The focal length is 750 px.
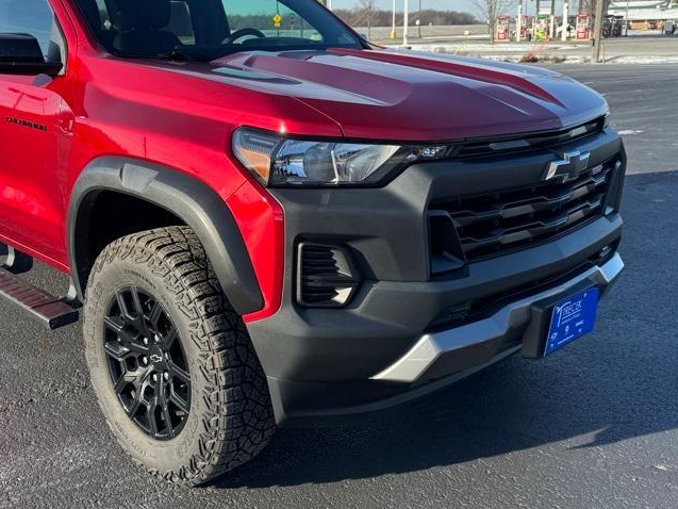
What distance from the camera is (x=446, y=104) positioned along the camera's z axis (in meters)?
2.31

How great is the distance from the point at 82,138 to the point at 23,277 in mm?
2229

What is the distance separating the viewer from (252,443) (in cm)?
240

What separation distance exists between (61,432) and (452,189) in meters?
1.80

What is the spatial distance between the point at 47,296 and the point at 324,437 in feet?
4.22

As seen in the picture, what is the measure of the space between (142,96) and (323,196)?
0.83 metres

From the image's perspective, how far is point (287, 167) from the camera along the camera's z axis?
208 centimetres

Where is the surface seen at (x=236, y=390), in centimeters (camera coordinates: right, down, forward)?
(-31, 41, 228)

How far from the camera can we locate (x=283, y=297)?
2.10 meters

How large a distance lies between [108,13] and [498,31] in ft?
211

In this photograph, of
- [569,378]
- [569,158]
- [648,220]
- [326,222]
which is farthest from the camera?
[648,220]

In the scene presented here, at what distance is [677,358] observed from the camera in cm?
373

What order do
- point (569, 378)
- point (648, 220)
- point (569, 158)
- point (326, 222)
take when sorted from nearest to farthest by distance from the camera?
point (326, 222)
point (569, 158)
point (569, 378)
point (648, 220)

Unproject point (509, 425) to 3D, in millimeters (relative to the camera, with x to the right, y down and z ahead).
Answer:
(665, 670, 3105)

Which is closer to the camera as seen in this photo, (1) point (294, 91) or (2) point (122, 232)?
(1) point (294, 91)

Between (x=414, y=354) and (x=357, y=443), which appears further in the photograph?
(x=357, y=443)

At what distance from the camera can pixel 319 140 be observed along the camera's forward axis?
82.0 inches

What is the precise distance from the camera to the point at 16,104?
2922mm

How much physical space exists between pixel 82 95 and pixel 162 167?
0.60m

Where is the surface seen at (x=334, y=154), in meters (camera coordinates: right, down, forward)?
(-0.01, -0.28, 2.10)

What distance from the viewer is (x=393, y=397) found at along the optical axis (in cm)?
230

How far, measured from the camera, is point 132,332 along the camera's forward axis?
8.57ft

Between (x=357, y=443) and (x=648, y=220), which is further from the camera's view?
(x=648, y=220)
